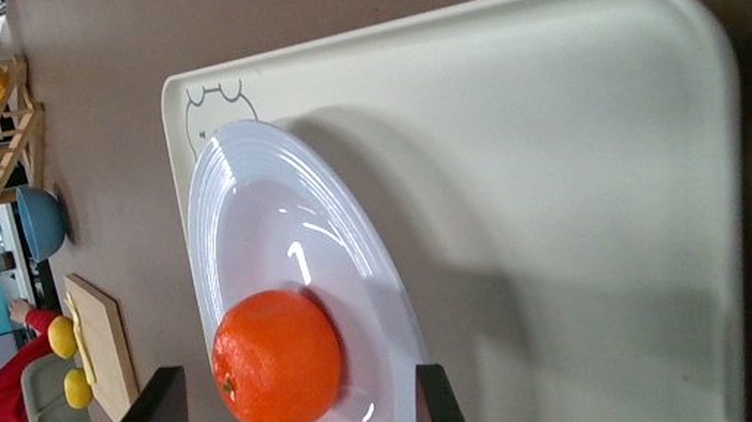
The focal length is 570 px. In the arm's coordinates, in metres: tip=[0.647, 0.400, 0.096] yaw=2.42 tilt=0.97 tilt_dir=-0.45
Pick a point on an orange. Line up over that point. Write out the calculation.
Orange: pixel (277, 349)
Going straight down, the gripper lands at: (499, 289)
Gap right in the image ≈ -0.094 m
Gap up in the image ≈ -0.063 m
Image right, in the arm's axes = (cos(yaw), sin(yaw)) = (cos(2.42), sin(2.42)) = (-0.751, 0.661)
Image up, in the arm's axes = (-sin(yaw), cos(yaw)) = (-0.661, -0.751)
Move = gap right × image right + gap up × image up = -0.094 × (-0.751, 0.661) + (-0.063) × (-0.661, -0.751) = (0.112, -0.015) m
Target = tip + move = (0.647, 0.400) + (0.112, -0.015) = (0.759, 0.385) m
Distance to move = √(0.112² + (-0.015)²) = 0.113 m
Lined up before the move (within 0.02 m)? 0.113 ≥ 0.02, so no
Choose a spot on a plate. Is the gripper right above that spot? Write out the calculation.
Plate: pixel (273, 220)
Going straight down, the gripper lands at: (499, 289)
Gap right in the image ≈ -0.165 m
Gap up in the image ≈ -0.028 m (measured in the arm's xy plane; from this camera angle, the point appears above the landing spot)
Image right, in the arm's axes = (cos(yaw), sin(yaw)) = (cos(2.42), sin(2.42)) = (-0.751, 0.661)
Image up, in the arm's axes = (-sin(yaw), cos(yaw)) = (-0.661, -0.751)
Move = gap right × image right + gap up × image up = -0.165 × (-0.751, 0.661) + (-0.028) × (-0.661, -0.751) = (0.142, -0.088) m
Target = tip + move = (0.647, 0.400) + (0.142, -0.088) = (0.789, 0.312) m
Distance to move = √(0.142² + (-0.088)²) = 0.167 m
Lined up (within 0.02 m)? 0.167 ≥ 0.02, so no
